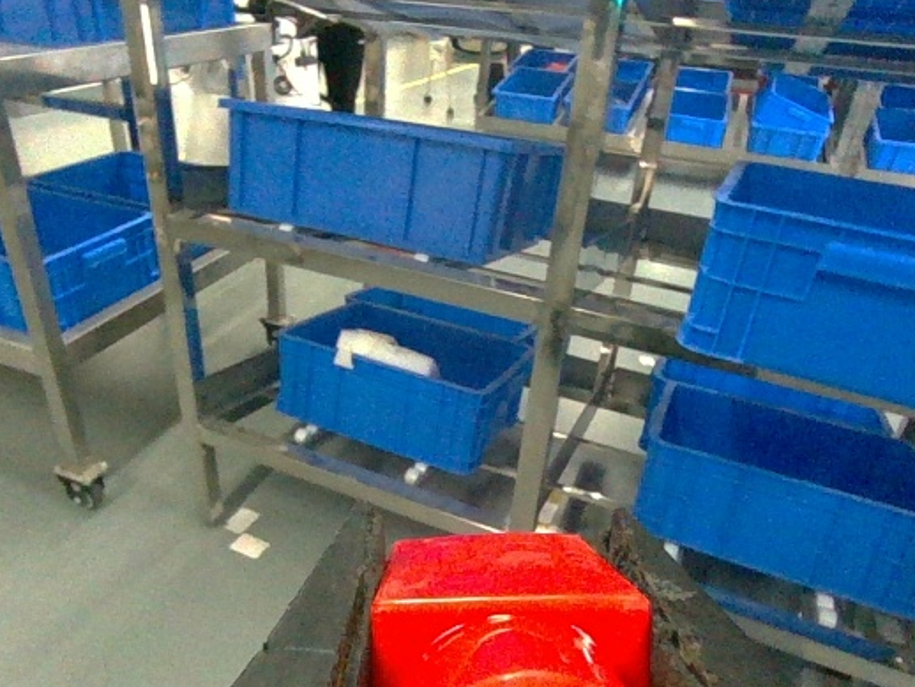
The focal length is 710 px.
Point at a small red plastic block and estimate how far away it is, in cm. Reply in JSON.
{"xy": [513, 636], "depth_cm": 7.5}
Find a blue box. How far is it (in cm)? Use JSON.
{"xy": [839, 281], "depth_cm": 67.1}
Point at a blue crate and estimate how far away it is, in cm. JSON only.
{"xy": [438, 422], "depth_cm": 123.1}
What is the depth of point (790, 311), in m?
0.700
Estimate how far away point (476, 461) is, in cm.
125.6
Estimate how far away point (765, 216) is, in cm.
68.2
